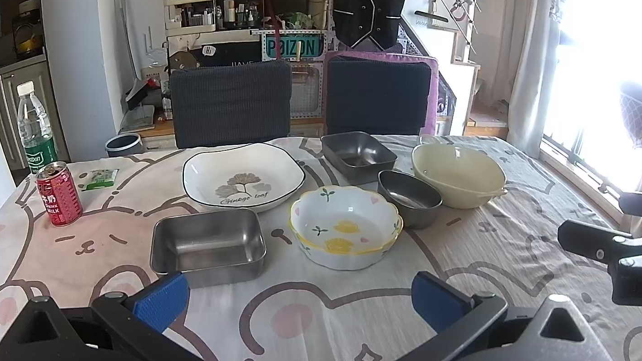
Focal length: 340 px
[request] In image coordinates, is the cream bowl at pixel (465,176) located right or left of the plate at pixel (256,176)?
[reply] right
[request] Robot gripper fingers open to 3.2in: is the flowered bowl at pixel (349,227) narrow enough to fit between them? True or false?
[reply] False.
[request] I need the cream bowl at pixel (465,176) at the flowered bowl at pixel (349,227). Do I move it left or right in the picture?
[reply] left
